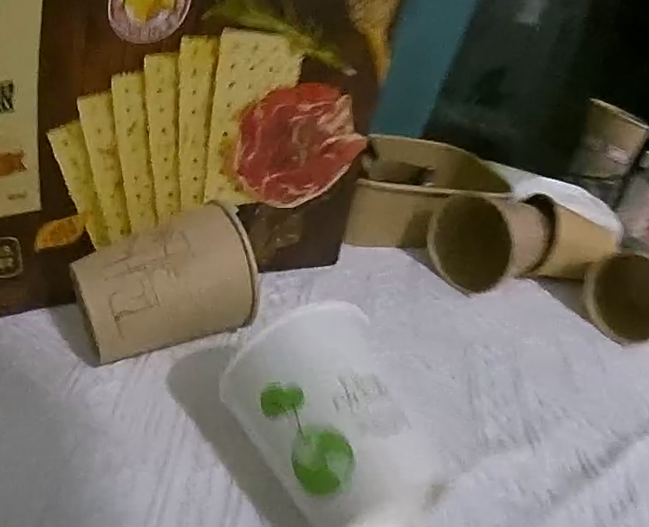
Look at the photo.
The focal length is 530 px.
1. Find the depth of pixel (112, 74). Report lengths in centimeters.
24.3
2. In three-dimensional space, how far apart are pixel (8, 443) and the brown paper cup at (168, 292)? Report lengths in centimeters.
10.4
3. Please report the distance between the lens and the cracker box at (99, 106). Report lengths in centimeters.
24.8
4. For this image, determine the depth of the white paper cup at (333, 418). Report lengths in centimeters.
18.0
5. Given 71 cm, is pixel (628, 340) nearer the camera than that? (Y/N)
Y
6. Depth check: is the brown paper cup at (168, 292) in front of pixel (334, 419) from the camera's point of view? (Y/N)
N
